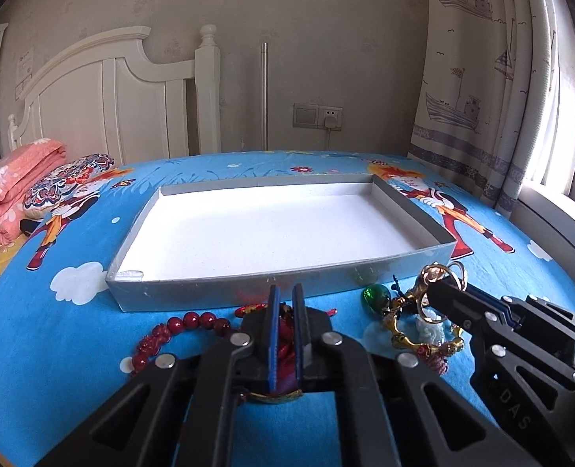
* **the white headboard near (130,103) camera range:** 691 mm
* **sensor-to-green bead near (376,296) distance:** 170 mm
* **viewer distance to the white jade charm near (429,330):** 133 mm
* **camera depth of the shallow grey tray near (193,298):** 151 mm
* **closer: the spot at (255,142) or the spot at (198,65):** The spot at (198,65)
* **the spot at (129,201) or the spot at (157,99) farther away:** The spot at (157,99)
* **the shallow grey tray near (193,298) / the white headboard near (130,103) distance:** 936 mm
